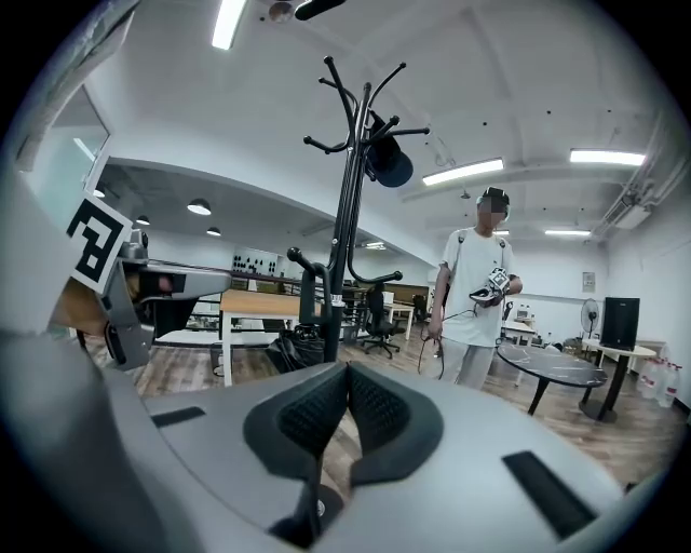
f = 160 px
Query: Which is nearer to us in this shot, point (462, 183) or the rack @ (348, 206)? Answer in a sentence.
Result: Between point (462, 183) and the rack @ (348, 206), the one that comes first in depth is the rack @ (348, 206).
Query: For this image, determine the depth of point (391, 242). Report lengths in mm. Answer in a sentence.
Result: Point (391, 242) appears at a camera distance of 3889 millimetres.
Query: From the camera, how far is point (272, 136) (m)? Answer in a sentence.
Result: The z-distance from the camera to point (272, 136) is 1.932 metres.
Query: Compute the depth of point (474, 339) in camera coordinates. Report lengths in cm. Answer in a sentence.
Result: Measured from the camera, point (474, 339) is 76.8 centimetres away.
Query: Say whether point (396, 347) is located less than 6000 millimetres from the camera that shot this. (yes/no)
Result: Yes.
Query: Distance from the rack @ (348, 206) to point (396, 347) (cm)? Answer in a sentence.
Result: The estimated distance from the rack @ (348, 206) to point (396, 347) is 290.6 centimetres.
